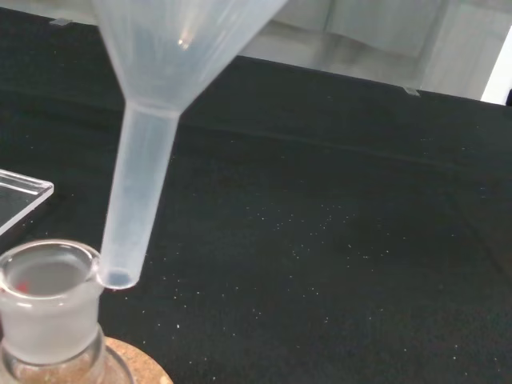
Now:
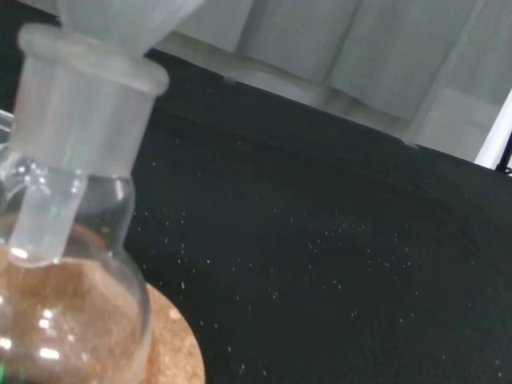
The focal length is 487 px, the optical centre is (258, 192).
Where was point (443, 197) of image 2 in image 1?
[438, 157]
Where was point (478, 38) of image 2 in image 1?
out of view
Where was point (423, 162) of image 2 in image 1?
[423, 114]
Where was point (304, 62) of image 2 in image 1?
[301, 13]
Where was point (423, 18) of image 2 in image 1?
out of view
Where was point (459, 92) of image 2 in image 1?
[465, 18]
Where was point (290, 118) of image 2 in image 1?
[286, 94]
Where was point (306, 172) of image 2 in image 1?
[298, 163]
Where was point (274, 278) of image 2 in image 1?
[261, 298]
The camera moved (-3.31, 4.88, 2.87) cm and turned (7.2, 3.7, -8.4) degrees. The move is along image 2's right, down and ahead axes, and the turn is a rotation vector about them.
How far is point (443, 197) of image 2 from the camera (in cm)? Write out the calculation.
Match in image 1: (438, 157)
Lens distortion: small
With the camera's turn undone = (438, 157) rotated by (-7.2, -3.7, 8.4) degrees = (402, 242)
Parallax in y = 242 − 197 = 45 px
Pixels from centre = 242 − 192 = 50 px
Depth = (focal length × move down − pixels from centre × move ahead) ÷ parallax = (487 × 4.88 − 50 × 2.87) ÷ 45 = (2376.56 − 143.5) ÷ 45 = 2233.06 ÷ 45 = 49.6 cm
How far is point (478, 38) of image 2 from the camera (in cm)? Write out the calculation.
Match in image 1: out of view, so can't triangulate
Estimated depth ≈ 106.6 cm
